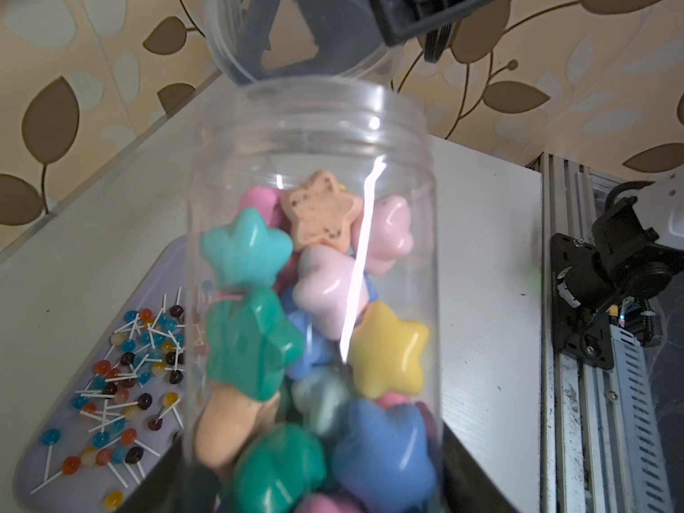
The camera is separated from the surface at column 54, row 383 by 31 cm.
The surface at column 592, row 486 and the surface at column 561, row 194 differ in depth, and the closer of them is the surface at column 592, row 486.
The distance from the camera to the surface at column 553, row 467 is 35 cm.
